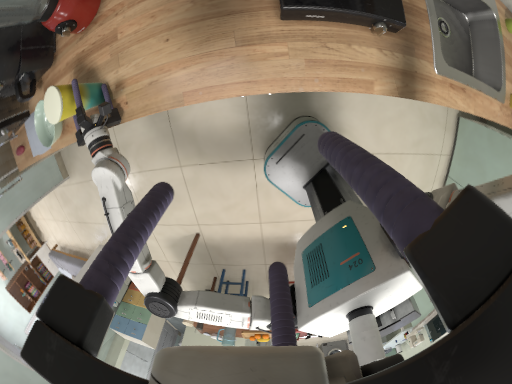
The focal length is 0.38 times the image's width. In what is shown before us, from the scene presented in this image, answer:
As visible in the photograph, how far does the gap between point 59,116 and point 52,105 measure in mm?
42

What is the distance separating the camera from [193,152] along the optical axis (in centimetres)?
143.8

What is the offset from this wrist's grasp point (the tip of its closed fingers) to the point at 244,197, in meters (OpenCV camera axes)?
(-0.095, 0.035, 1.473)

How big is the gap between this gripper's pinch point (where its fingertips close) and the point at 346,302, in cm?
34.2

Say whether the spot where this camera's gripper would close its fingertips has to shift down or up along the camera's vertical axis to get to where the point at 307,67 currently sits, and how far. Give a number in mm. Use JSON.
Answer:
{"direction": "up", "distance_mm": 285}

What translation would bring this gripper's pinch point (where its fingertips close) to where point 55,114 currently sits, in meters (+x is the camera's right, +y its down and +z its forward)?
(-0.453, -0.186, 0.108)

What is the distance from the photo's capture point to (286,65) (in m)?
0.363

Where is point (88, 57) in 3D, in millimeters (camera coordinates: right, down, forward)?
(-502, -403, 330)

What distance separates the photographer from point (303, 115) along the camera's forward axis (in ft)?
4.112

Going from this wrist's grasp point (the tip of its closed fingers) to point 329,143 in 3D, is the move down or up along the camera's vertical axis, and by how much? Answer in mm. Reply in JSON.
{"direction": "up", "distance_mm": 35}

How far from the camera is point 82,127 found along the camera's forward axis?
29.7cm

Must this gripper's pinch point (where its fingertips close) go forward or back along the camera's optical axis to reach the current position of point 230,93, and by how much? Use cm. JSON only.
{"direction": "forward", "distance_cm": 26.2}

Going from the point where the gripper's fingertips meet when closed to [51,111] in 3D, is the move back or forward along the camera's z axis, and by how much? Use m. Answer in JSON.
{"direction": "forward", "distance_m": 0.103}

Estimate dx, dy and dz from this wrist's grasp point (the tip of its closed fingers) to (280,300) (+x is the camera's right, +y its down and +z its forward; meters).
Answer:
(0.018, 0.070, -0.012)

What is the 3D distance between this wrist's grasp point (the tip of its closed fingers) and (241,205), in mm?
1523

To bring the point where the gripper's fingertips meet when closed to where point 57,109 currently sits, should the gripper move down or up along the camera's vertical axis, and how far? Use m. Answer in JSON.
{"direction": "up", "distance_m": 0.193}

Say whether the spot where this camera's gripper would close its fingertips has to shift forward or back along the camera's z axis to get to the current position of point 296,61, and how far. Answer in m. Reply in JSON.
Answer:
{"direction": "forward", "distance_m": 0.216}

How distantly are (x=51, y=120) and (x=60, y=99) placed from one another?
0.070 meters

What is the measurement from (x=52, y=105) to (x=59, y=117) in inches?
1.66

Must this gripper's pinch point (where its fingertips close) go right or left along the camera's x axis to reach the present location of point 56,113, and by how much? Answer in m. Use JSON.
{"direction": "left", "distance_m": 0.447}
